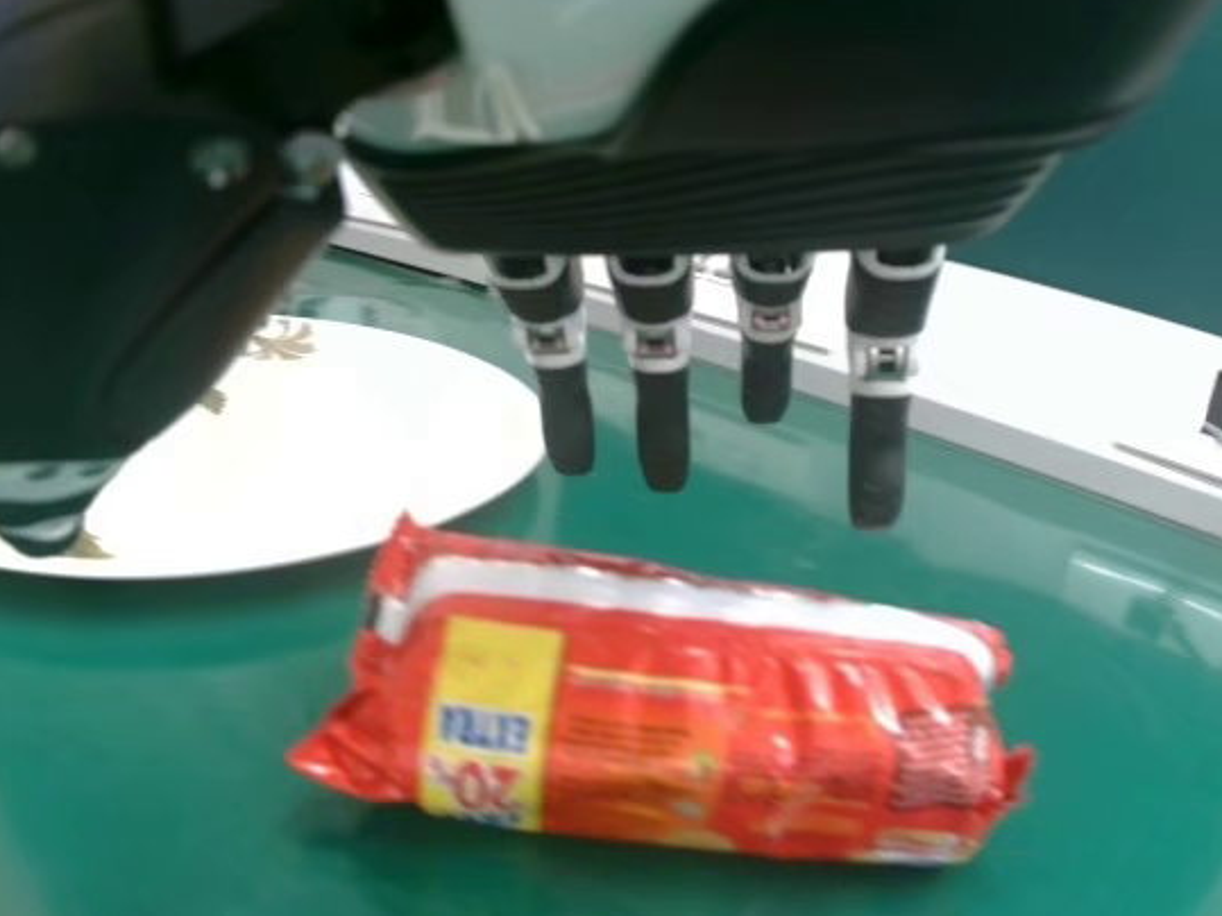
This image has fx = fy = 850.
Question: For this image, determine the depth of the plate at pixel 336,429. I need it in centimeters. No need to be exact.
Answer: 35 centimeters.

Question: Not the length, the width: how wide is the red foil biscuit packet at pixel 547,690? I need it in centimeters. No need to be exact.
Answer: 5 centimeters.

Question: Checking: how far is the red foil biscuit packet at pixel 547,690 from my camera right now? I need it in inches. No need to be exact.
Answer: 6 inches.

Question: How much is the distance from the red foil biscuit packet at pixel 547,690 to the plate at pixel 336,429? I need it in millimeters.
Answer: 245 millimeters.

